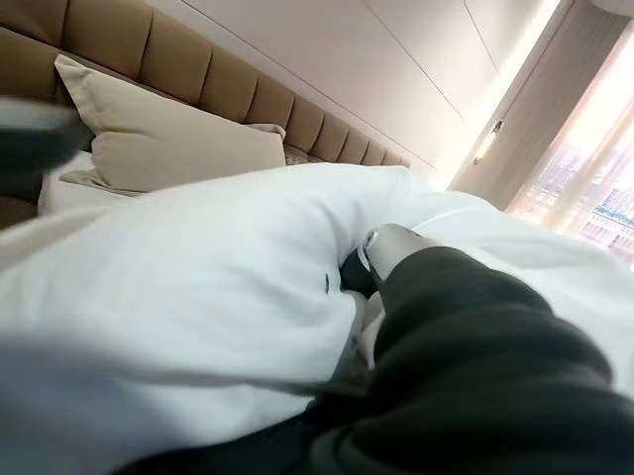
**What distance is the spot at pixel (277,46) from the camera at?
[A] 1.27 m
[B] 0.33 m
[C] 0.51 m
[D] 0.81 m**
A

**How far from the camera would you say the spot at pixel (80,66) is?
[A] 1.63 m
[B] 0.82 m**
B

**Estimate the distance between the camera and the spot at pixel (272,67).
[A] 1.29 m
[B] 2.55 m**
A

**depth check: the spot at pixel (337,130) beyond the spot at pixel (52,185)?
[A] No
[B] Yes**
B

